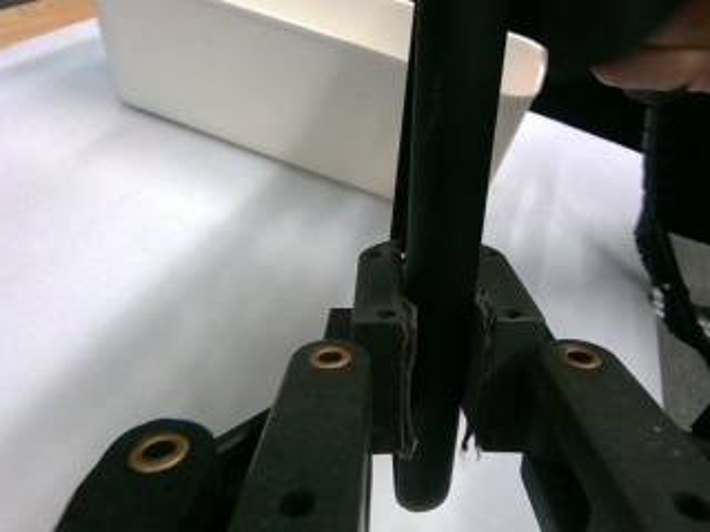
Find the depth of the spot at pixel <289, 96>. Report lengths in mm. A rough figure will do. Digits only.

286

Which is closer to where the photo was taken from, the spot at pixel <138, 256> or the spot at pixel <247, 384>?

spot at pixel <247, 384>

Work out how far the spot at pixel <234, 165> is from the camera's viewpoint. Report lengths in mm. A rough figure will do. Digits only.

320

